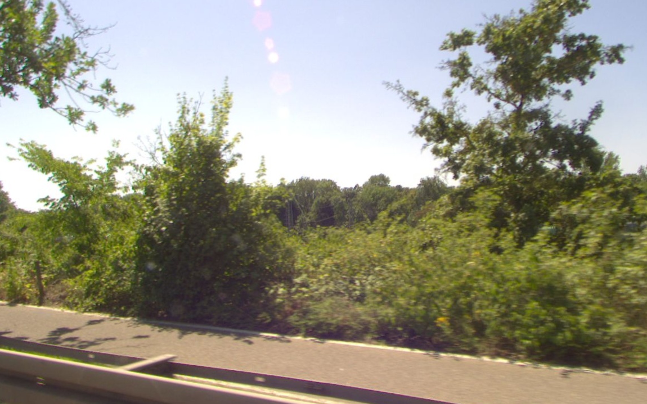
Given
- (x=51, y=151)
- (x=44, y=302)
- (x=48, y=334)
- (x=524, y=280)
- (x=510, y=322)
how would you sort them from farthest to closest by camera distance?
(x=51, y=151) → (x=44, y=302) → (x=48, y=334) → (x=510, y=322) → (x=524, y=280)

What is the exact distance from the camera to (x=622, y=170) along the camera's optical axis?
12236 mm

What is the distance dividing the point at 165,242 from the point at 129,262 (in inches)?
35.3

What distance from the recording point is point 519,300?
564 cm

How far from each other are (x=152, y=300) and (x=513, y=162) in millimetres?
7003

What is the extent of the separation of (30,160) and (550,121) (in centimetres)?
1190

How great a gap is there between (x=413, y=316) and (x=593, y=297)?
1.83 metres

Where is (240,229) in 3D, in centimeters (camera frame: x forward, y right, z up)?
(835, -126, -41)

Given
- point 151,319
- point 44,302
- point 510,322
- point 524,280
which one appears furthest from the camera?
point 44,302

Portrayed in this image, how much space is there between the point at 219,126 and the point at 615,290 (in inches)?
234

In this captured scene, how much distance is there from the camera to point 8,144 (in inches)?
501

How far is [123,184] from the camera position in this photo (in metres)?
13.6

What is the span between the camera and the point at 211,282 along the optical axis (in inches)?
313

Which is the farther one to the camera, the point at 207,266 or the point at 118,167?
the point at 118,167

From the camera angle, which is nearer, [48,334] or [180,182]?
[48,334]

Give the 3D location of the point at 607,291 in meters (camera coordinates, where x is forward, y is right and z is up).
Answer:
(5.82, 3.01, -0.91)

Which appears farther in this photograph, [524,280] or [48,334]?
[48,334]

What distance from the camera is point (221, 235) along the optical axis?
25.4 feet

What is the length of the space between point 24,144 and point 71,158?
1138 mm

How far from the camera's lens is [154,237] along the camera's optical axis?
26.9 ft

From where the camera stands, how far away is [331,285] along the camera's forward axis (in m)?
7.69

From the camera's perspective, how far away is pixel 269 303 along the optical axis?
7.38 meters

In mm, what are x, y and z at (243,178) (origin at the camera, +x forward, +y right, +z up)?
(8584, -1235, 346)
